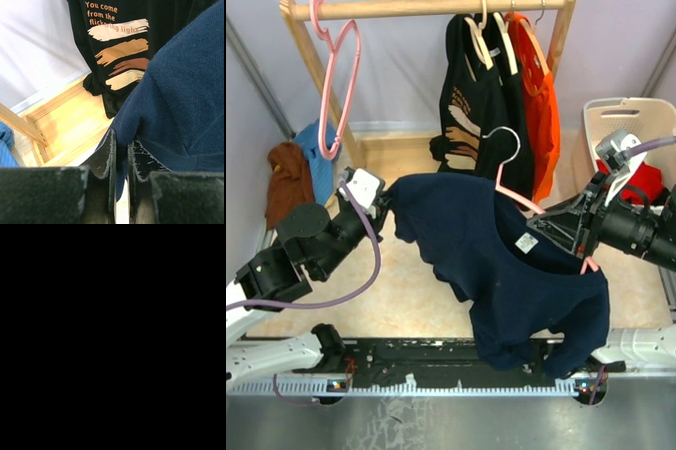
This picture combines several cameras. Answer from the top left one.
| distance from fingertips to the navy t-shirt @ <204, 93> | 7cm |
